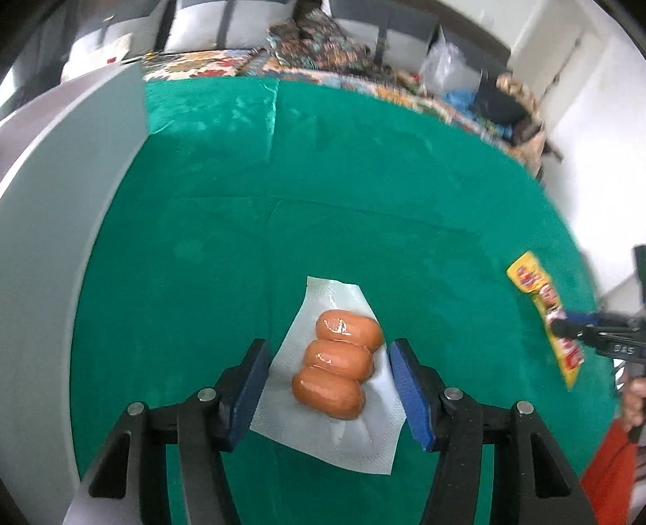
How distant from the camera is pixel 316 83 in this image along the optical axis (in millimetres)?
613

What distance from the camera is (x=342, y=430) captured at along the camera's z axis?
10.2 cm

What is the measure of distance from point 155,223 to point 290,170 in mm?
129

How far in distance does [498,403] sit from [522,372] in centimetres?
4.9

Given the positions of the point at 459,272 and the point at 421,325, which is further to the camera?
the point at 459,272

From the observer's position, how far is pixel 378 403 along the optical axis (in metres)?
0.108

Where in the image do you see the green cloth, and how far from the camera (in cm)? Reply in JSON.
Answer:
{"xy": [325, 200], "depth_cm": 21.6}

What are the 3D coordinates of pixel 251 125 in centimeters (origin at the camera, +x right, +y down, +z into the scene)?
(-8.4, -16.1, 26.4)

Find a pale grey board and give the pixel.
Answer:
[55, 241]

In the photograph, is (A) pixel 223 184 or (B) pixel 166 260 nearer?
(B) pixel 166 260

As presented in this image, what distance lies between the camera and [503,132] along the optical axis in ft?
2.975

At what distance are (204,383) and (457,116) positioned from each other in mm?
1165

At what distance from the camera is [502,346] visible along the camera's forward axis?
0.177 metres

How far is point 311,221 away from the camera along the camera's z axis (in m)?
0.198

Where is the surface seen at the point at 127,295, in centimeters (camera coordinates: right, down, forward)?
(-12.6, 1.9, 13.1)

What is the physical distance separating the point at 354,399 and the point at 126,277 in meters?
0.159

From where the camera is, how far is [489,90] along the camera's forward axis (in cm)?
90.1

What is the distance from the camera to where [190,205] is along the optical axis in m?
0.182

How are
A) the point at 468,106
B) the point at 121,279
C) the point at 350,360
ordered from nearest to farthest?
the point at 350,360 → the point at 121,279 → the point at 468,106

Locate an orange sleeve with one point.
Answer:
(610,481)
